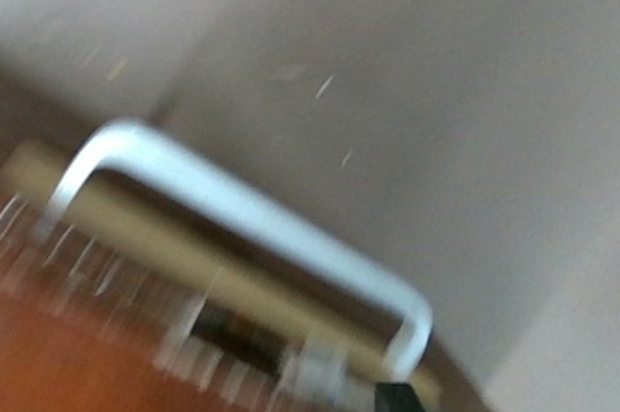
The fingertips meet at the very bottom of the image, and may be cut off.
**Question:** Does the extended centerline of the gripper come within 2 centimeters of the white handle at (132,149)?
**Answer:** no

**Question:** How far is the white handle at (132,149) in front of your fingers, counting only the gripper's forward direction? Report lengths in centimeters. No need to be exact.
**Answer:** approximately 11 centimeters

